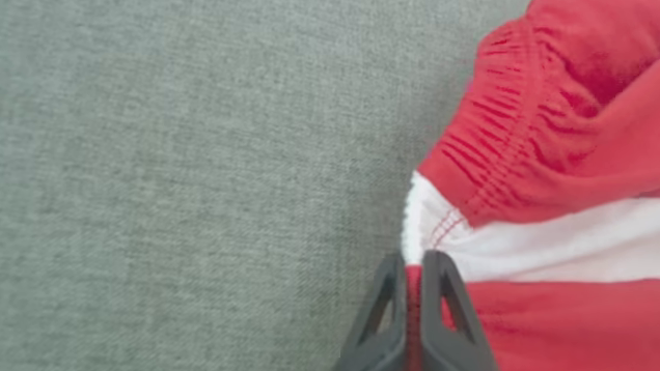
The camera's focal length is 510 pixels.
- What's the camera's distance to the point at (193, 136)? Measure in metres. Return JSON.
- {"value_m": 0.15}
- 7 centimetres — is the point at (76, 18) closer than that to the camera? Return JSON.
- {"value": false}
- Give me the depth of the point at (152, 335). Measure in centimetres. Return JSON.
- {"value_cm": 12}
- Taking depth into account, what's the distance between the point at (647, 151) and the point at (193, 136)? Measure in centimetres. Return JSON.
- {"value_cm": 13}
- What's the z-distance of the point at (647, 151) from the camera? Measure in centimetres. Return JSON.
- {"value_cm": 14}
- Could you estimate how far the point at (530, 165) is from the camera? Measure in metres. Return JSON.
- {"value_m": 0.13}
